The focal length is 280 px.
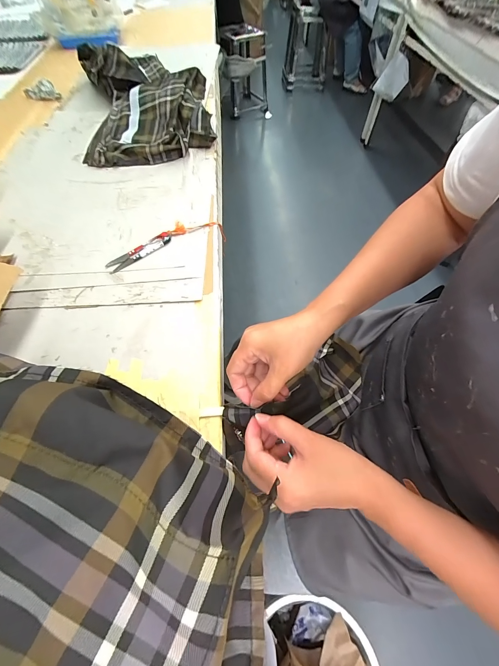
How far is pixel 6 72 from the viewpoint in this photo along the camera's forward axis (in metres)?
0.82

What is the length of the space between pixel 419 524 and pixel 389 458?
14.2 cm

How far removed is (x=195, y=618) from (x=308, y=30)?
9.248ft

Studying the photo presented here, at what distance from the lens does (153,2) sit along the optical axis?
1178 mm

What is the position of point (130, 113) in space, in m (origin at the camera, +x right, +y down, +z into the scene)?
(-0.262, -0.482, 0.619)

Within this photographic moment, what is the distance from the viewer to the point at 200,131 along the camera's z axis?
56.4cm

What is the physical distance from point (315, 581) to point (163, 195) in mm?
660

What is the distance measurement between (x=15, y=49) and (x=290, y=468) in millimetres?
1484

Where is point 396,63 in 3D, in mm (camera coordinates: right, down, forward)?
(738, -1353, 1415)

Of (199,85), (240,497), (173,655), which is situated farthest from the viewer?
(199,85)

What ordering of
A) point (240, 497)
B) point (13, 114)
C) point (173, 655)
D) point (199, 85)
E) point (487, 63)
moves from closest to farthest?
point (173, 655), point (240, 497), point (199, 85), point (13, 114), point (487, 63)

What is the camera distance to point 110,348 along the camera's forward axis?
35.1 cm

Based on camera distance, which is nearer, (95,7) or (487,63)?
(95,7)

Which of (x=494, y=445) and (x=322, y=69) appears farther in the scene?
(x=322, y=69)

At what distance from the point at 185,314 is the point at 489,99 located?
1422 millimetres

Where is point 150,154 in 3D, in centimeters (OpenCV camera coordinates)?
(-19.6, -35.5, 55.9)

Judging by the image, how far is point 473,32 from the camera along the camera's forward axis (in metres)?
1.00

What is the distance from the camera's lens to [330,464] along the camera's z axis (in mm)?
245

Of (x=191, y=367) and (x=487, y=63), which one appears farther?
(x=487, y=63)

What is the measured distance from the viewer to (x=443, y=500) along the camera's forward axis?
30.3 cm

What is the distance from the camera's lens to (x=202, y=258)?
42.9 cm

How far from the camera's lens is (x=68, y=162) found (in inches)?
22.76

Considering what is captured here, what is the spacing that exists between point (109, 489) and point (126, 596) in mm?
48
